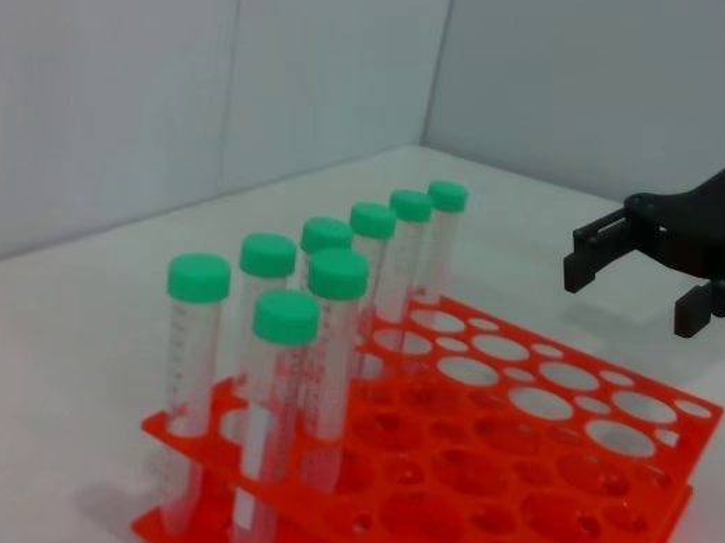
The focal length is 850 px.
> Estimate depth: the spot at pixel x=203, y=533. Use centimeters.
31.7 centimeters.
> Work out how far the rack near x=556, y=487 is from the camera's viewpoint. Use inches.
12.3 inches.
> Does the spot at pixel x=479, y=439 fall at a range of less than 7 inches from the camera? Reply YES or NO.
NO.
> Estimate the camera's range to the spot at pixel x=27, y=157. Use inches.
20.8 inches.
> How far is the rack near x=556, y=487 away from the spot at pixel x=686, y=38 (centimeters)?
67.6 centimeters.
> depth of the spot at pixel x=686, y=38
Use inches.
33.7 inches.
